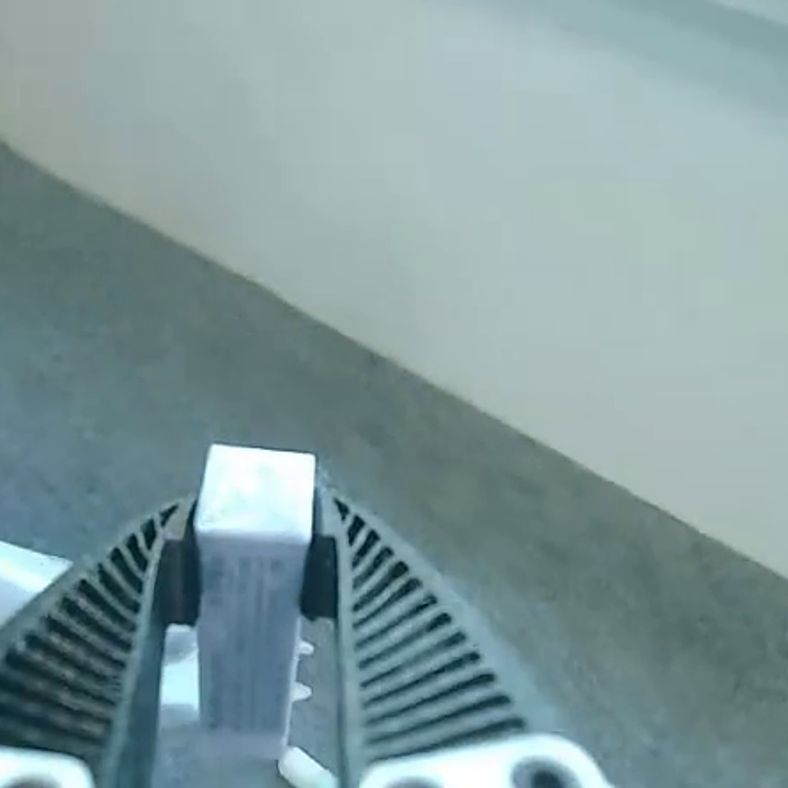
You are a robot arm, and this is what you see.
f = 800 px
* **the upright white block near (252, 558) camera distance:** 12 cm.
